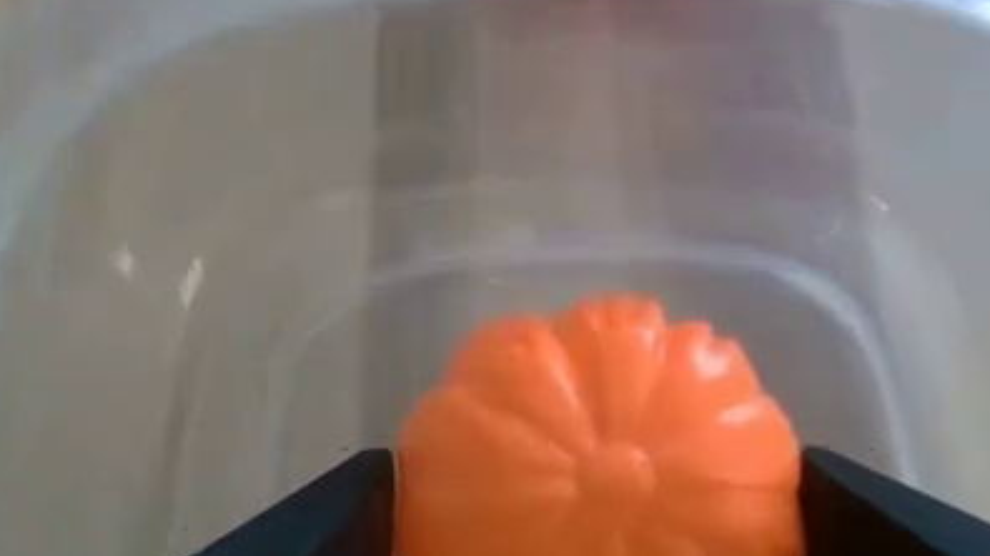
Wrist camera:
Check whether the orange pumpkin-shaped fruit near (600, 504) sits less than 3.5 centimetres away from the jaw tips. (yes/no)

yes

